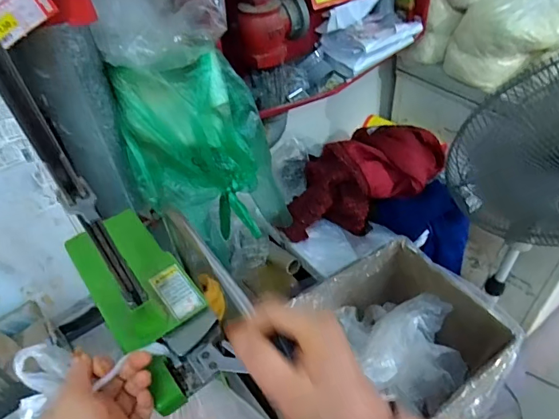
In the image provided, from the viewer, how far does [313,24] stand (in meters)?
1.05

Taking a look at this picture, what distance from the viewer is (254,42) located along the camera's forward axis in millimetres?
874

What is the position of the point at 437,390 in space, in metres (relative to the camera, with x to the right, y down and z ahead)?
(0.328, 0.377, 0.900)

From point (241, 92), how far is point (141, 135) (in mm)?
202

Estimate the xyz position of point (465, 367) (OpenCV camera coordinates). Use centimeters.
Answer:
(38.0, 32.4, 88.5)

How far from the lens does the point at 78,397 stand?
0.34 m

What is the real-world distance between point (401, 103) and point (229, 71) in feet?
2.32

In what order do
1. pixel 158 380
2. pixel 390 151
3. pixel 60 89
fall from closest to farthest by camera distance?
pixel 158 380
pixel 60 89
pixel 390 151

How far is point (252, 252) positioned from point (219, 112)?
39.9 centimetres

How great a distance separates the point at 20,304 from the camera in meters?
0.70

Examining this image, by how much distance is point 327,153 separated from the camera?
3.699 feet

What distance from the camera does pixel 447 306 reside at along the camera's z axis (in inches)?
36.28

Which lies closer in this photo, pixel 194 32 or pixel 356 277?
pixel 194 32

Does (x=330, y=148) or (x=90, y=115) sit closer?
(x=90, y=115)

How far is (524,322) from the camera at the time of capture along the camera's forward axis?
52.22 inches

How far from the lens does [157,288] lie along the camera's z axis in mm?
459

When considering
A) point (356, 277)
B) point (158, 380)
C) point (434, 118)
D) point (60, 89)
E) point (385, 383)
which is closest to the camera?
point (158, 380)

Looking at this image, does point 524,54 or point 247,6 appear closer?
point 247,6

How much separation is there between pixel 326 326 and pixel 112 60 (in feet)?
1.82

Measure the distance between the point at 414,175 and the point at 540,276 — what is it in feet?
1.70

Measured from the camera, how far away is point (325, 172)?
110.4 centimetres

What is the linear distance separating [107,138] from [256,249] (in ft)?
1.56

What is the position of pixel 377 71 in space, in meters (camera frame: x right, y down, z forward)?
(0.303, -0.427, 1.336)
